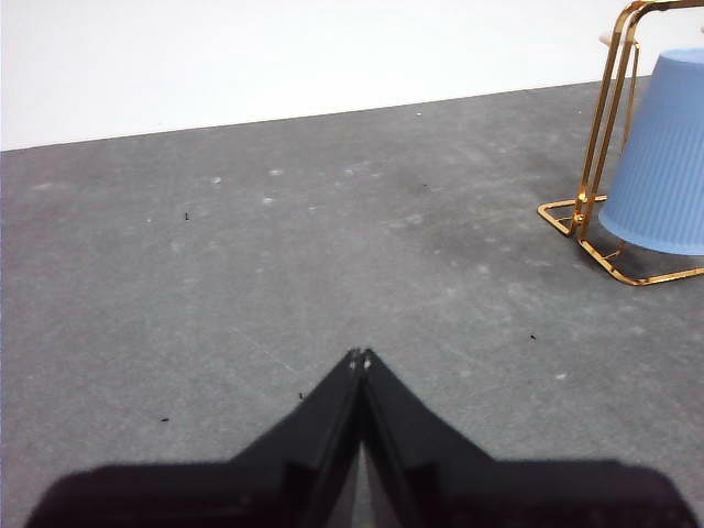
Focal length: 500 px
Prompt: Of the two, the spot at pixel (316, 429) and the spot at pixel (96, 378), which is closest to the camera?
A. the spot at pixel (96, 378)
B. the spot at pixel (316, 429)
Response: B.

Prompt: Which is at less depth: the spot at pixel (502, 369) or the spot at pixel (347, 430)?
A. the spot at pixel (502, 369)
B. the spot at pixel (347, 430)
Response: B.

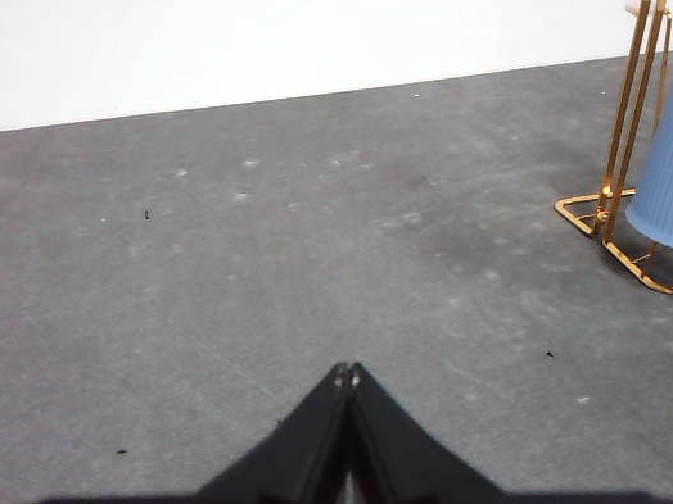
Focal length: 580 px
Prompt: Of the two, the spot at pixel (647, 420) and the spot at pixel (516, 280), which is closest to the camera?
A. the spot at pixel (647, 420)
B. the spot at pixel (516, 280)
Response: A.

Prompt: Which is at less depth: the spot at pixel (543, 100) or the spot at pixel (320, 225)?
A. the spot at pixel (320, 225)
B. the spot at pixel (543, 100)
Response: A.

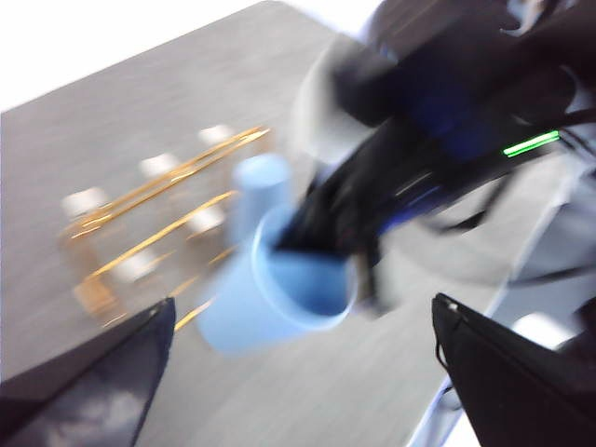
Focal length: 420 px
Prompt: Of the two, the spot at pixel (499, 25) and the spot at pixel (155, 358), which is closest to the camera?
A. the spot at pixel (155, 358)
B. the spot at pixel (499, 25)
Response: A.

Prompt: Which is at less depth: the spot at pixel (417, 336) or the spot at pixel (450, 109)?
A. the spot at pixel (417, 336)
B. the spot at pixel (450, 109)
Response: B.

